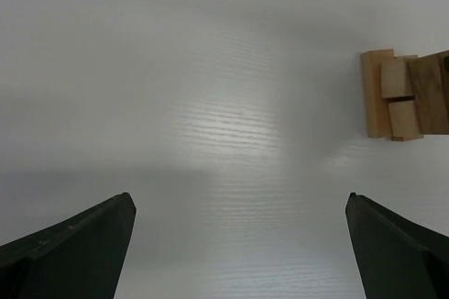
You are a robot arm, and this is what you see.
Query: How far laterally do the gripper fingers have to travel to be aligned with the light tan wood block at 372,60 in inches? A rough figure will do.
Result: 4 inches to the right
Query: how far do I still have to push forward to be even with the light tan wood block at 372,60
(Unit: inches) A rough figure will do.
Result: 7 inches
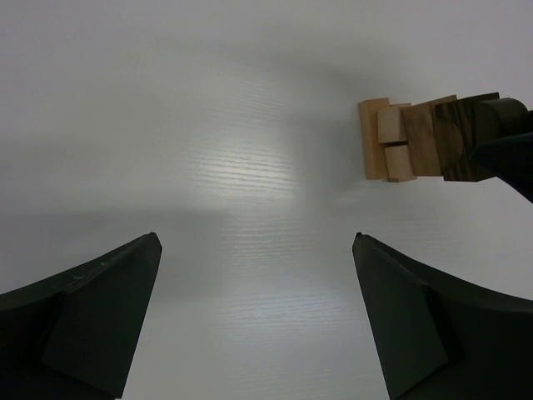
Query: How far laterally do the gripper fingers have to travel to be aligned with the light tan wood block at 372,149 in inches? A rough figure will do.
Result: 4 inches to the right
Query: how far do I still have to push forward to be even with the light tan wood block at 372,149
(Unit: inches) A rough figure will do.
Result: 6 inches
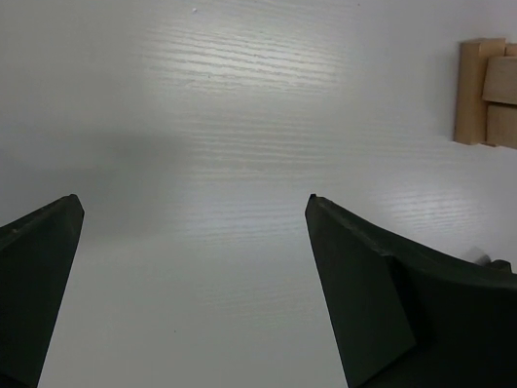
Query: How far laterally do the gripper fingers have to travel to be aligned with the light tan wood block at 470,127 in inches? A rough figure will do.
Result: 8 inches to the right
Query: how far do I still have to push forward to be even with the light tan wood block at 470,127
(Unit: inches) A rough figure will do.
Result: 4 inches
